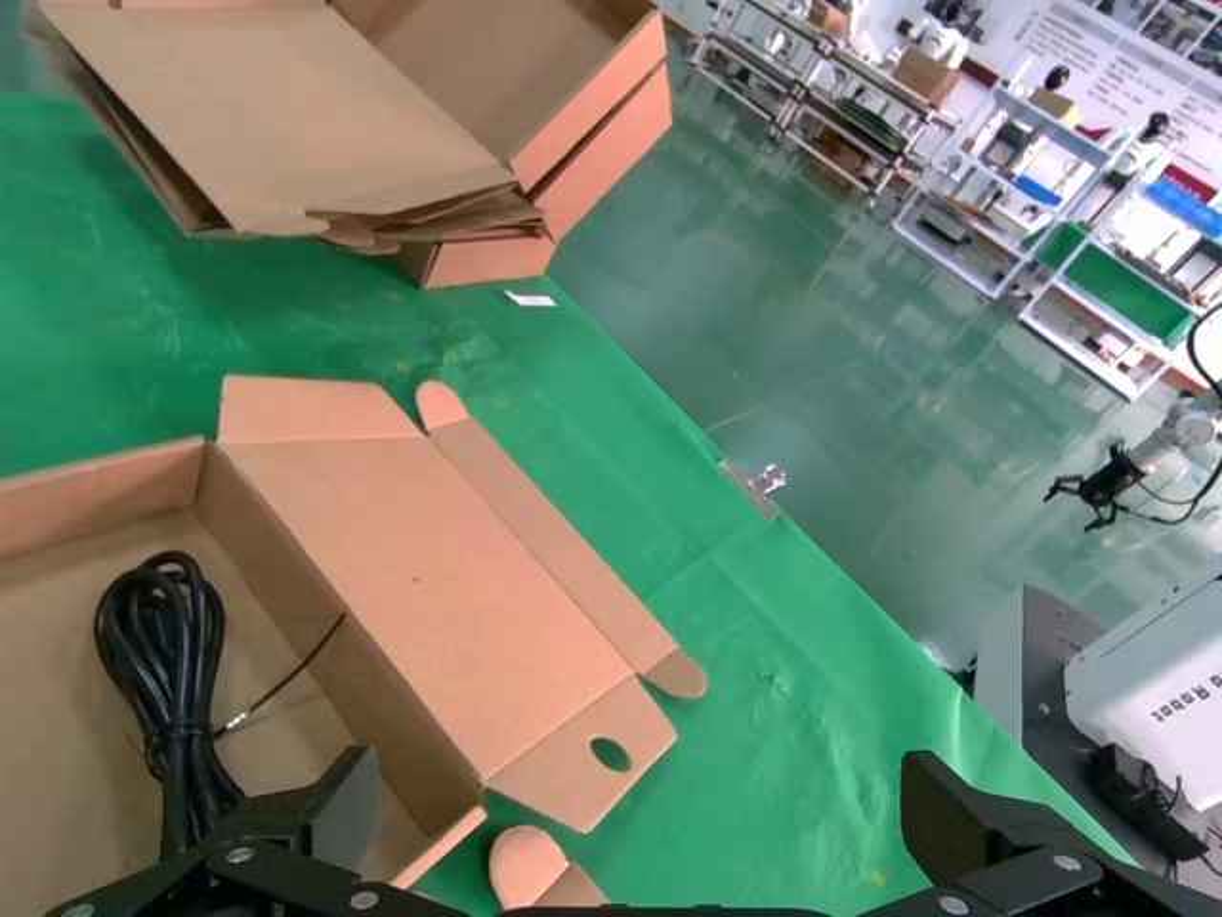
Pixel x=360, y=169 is 5.2 inches above the tabletop.
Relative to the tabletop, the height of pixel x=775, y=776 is 0.0 inches.
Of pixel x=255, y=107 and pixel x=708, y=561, pixel x=255, y=107 is higher.
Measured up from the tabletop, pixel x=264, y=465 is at 2.0 inches.
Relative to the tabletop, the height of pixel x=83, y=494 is 1.5 inches.
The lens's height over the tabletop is 15.0 inches.
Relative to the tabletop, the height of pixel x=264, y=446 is 1.9 inches.
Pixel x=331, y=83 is 5.6 inches above the tabletop.
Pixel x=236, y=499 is 1.6 inches above the tabletop.
